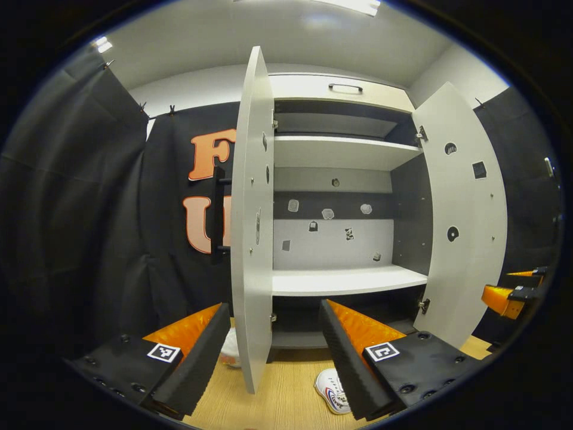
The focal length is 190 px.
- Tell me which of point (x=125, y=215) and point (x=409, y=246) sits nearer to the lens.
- point (x=409, y=246)
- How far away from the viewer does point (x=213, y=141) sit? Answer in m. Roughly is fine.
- 0.87 m
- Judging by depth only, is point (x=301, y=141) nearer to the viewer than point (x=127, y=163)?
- yes
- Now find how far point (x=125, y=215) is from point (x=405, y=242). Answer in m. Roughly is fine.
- 1.17 m
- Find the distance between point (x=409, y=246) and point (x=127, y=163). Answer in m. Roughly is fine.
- 1.32 m
